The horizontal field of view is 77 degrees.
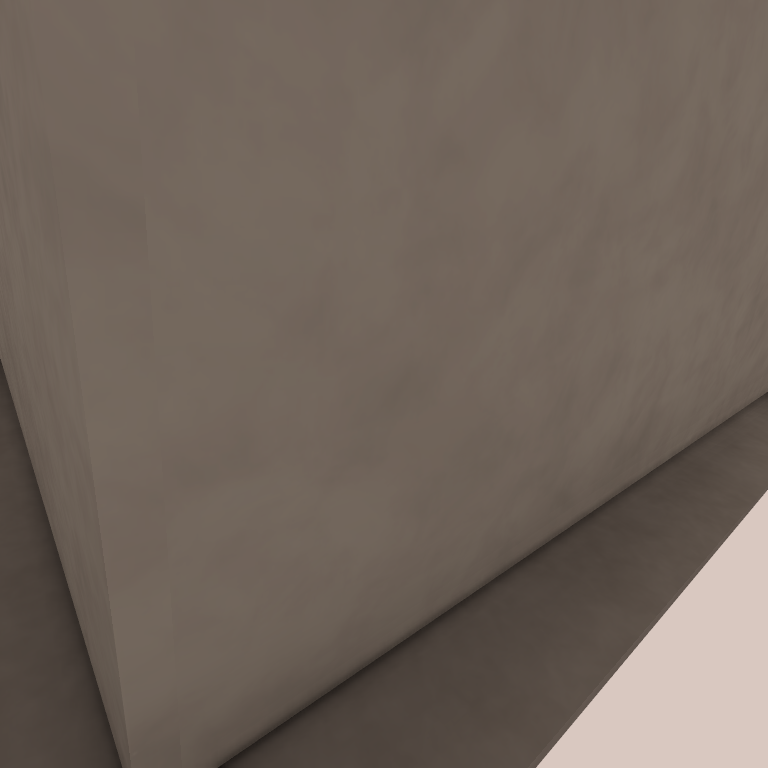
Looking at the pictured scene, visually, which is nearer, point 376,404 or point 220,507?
point 220,507

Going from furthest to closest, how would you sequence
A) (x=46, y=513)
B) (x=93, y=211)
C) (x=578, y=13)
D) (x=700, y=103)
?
(x=46, y=513)
(x=700, y=103)
(x=578, y=13)
(x=93, y=211)

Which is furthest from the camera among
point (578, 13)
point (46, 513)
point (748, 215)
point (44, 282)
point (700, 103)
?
point (748, 215)

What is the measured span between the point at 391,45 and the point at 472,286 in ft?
1.039

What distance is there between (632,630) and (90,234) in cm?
123.0

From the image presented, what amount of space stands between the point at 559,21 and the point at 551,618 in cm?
109.2

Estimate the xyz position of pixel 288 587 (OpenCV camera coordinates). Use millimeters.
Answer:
(-135, 287, 675)

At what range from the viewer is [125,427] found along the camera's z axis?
0.443m

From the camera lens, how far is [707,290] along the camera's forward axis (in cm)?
139.5

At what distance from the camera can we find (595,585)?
117.2cm

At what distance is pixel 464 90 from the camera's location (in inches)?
21.77

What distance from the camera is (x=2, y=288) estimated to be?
3.433 feet

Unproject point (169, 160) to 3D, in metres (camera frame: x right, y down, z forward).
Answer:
(-0.173, -0.181, 0.386)

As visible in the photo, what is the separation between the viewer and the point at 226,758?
72.8 centimetres

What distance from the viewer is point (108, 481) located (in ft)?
1.480

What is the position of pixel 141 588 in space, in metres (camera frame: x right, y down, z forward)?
(-0.263, 0.222, 0.518)

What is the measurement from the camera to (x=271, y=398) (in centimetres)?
53.7

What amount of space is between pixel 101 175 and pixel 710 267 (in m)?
1.500

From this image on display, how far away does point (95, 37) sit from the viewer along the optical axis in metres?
0.330

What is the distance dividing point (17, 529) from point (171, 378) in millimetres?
988

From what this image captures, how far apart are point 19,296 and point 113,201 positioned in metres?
0.508

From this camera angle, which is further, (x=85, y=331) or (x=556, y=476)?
(x=556, y=476)

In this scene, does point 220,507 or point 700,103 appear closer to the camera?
point 220,507
